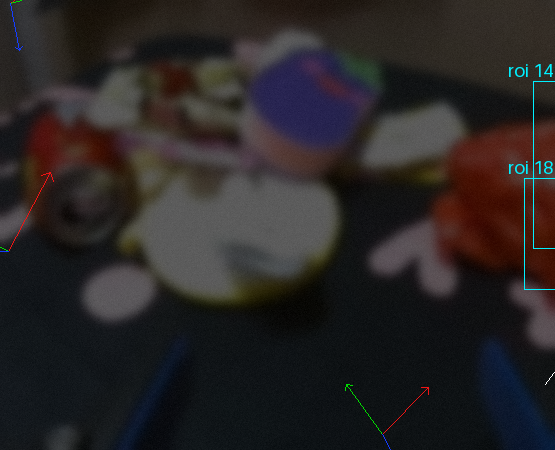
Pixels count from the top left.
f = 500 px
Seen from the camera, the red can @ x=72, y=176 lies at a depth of 26.9 cm.
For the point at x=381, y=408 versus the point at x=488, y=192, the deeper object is the point at x=488, y=192.
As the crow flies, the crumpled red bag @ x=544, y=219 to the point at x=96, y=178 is 24.1 cm.
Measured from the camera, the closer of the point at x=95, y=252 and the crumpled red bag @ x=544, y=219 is the crumpled red bag @ x=544, y=219.
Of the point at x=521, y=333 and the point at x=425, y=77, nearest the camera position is the point at x=521, y=333.
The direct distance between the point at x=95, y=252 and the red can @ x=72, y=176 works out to 5.0 cm.
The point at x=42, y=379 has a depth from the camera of 21.9 cm.
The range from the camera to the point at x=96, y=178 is 27.7 cm.
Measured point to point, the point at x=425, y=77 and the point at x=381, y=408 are 32.4 cm apart.
